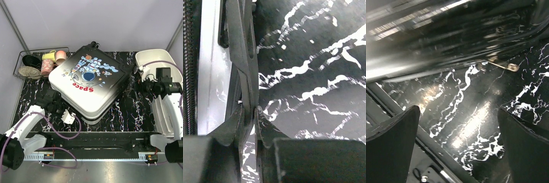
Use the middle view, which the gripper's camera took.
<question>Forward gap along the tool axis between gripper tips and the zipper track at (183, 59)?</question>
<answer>Ignoring sideways offset, the zipper track at (183, 59) is ahead of the fingertips along the tool axis by 0.7 cm.</answer>
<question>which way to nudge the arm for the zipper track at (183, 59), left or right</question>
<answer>With the gripper as reference, the zipper track at (183, 59) sits to the left.</answer>
